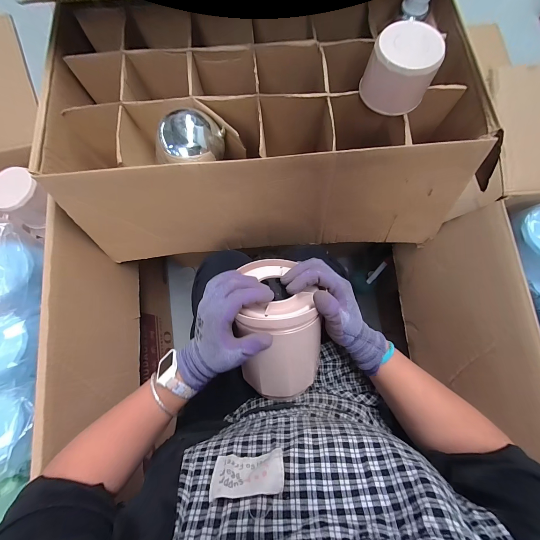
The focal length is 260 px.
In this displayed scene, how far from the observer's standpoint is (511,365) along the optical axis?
0.40 m

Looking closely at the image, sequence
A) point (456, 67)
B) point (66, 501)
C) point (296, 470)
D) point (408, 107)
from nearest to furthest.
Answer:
point (296, 470)
point (66, 501)
point (408, 107)
point (456, 67)

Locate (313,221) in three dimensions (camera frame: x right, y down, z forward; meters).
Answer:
(0.083, -0.093, 0.502)

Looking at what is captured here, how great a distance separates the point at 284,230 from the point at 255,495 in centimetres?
41.1

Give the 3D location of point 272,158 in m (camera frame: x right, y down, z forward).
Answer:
(0.004, -0.162, 0.380)

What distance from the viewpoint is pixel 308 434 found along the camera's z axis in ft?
0.85

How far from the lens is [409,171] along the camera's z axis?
16.13 inches

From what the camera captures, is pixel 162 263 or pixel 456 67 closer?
pixel 456 67

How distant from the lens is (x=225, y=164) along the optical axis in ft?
1.25

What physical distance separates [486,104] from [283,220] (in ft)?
1.15

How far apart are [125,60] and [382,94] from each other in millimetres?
440

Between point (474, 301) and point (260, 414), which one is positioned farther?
point (474, 301)

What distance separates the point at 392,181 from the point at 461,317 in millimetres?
272

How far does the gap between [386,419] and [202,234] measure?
18.34 inches

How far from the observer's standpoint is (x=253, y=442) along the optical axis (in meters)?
0.26

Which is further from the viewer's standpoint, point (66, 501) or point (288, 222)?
point (288, 222)

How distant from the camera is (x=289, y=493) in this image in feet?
0.70

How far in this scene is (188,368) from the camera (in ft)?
1.08

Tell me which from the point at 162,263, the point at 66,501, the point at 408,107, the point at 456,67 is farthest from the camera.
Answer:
the point at 162,263

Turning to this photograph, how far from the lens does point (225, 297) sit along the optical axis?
311 millimetres

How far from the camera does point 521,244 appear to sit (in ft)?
1.45

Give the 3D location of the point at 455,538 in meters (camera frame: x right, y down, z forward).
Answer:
(0.115, 0.167, 0.162)

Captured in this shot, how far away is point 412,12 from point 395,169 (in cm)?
30.4
